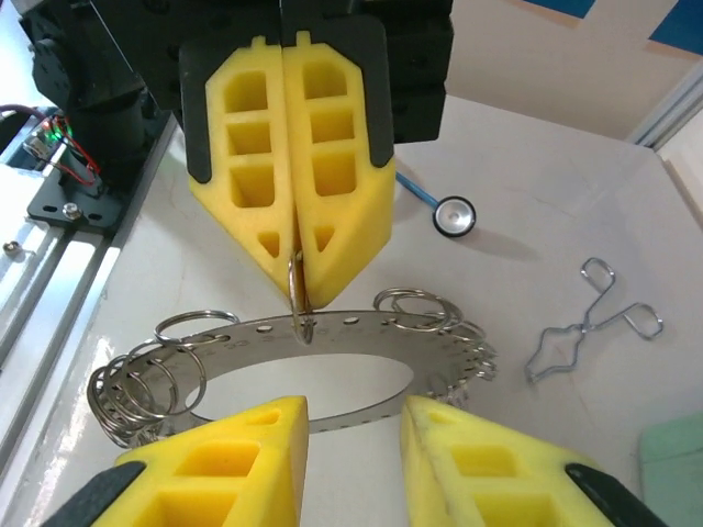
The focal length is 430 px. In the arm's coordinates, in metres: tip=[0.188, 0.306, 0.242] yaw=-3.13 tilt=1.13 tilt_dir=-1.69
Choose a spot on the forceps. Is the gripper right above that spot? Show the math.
Forceps: pixel (588, 324)
Where the gripper would land: (256, 523)
Error right in the image ≈ 0.309 m
Error up in the image ≈ 0.184 m
Image right, in the arm's axes = (cos(yaw), sin(yaw)) = (cos(-3.13), sin(-3.13)) = (-1.000, -0.012)
Image up, in the arm's axes = (-sin(yaw), cos(yaw)) = (0.012, -1.000)
Move = error right * image right + error up * image up = 0.309 * (-1.000, -0.012) + 0.184 * (0.012, -1.000) = (-0.307, -0.188) m
Target = tip + move = (0.188, 0.306) + (-0.307, -0.188) = (-0.119, 0.118) m
Length of the move = sqrt((-0.307)^2 + (-0.188)^2) = 0.360 m
Lined up (within 0.02 m)? 0.360 >= 0.02, so no
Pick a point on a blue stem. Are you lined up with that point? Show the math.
Blue stem: pixel (416, 190)
Where the gripper would land: (256, 523)
Error right in the image ≈ 0.133 m
Error up in the image ≈ 0.326 m
Image right, in the arm's axes = (cos(yaw), sin(yaw)) = (cos(-3.13), sin(-3.13)) = (-1.000, -0.012)
Image up, in the arm's axes = (-sin(yaw), cos(yaw)) = (0.012, -1.000)
Move = error right * image right + error up * image up = 0.133 * (-1.000, -0.012) + 0.326 * (0.012, -1.000) = (-0.129, -0.328) m
Target = tip + move = (0.188, 0.306) + (-0.129, -0.328) = (0.059, -0.022) m
Length of the move = sqrt((-0.129)^2 + (-0.328)^2) = 0.352 m
Lined up (within 0.02 m)? 0.352 >= 0.02, so no
